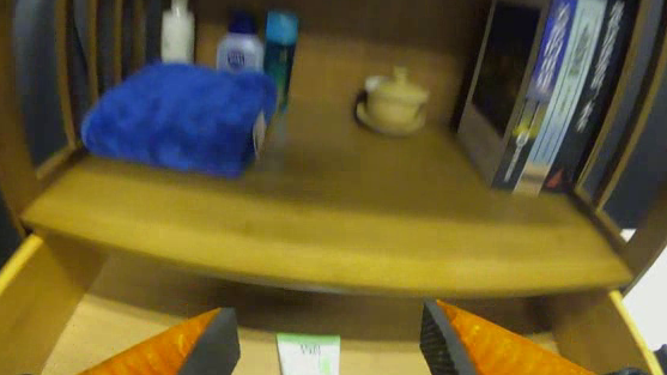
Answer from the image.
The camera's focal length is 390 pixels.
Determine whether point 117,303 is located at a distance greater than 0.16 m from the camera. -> Yes
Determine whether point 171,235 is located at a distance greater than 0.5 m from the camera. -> No
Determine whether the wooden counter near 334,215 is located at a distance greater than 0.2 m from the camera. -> Yes
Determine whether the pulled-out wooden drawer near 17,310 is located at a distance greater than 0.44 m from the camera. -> No
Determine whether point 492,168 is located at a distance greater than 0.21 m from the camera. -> Yes
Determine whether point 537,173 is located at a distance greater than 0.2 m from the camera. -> Yes
